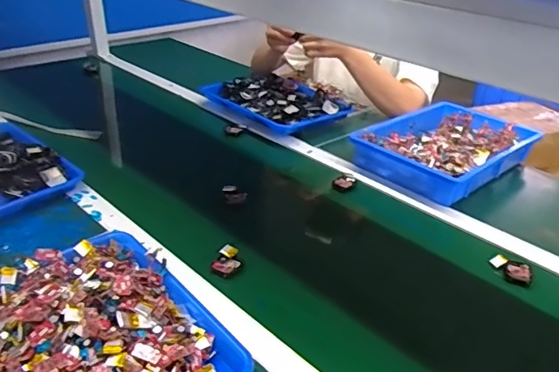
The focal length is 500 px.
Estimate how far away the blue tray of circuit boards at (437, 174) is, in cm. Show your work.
Edge pixels: (349, 140), (541, 135)
Physical size ≈ 40.1 cm
Size in the image = √((541 − 349)² + (140 − 135)²) = 192 px
Distance = focal length × physical size / size in the image = 500 × 40.1 / 192 = 104.4 cm
